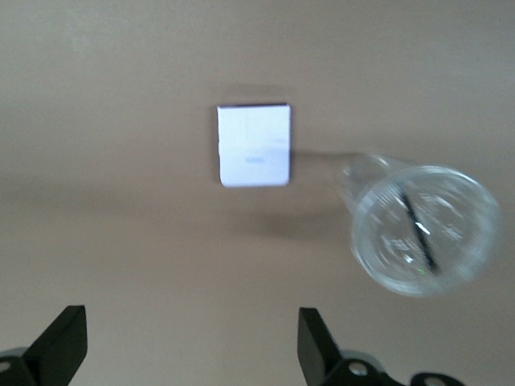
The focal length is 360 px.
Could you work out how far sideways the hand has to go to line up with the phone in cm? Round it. Right: 5 centimetres
